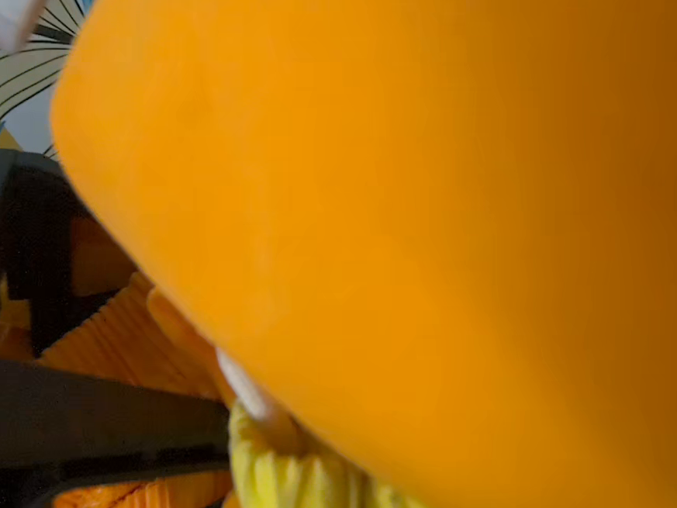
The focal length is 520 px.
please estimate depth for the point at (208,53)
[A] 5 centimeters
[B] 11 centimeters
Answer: [A]
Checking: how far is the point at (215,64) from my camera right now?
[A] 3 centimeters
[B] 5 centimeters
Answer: [B]
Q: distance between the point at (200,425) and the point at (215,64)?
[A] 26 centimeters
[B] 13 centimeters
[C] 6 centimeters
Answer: [C]
